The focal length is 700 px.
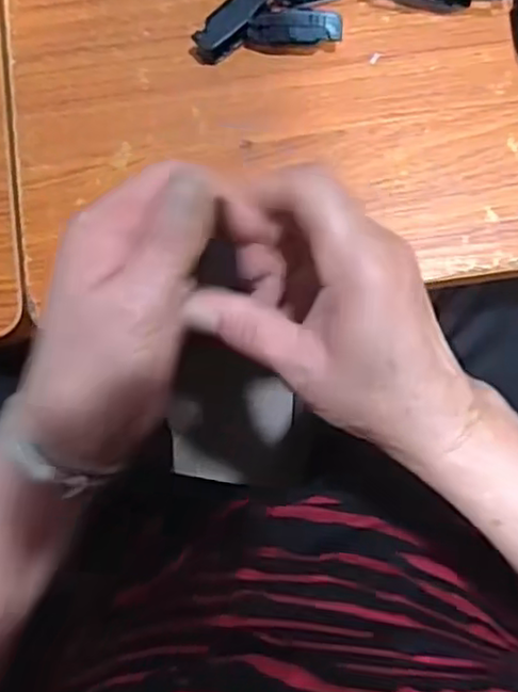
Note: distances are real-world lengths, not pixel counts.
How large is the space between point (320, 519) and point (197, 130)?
24.0cm

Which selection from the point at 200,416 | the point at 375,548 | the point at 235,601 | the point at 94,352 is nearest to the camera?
the point at 94,352

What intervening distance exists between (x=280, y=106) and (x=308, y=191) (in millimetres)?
119

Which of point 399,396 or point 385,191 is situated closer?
point 399,396

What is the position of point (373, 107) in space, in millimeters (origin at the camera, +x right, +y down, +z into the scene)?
(61, -127, 358)

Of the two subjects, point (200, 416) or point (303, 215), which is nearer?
point (303, 215)

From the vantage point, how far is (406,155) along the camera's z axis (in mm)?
354

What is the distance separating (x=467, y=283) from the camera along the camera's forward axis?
34.9cm

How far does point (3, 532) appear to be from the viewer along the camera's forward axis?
11.31 inches

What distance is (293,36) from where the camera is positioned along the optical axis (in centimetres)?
35.2

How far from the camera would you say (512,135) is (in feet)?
1.148

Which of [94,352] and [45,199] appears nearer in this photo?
[94,352]

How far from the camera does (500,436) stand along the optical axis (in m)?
0.285

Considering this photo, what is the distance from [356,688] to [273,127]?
0.261 meters

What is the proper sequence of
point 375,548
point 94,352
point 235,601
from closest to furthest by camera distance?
point 94,352, point 235,601, point 375,548

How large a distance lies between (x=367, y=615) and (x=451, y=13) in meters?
0.314

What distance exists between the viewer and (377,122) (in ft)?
1.172

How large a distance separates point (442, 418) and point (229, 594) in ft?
0.502

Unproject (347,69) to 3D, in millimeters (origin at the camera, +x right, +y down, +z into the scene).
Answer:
(48, -149, 361)

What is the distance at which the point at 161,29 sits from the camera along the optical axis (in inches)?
14.55

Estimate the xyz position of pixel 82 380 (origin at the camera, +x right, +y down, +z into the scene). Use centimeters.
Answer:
(-6.5, 1.2, 26.6)

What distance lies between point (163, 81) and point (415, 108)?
0.446 ft

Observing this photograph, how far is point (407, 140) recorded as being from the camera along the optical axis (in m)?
0.355
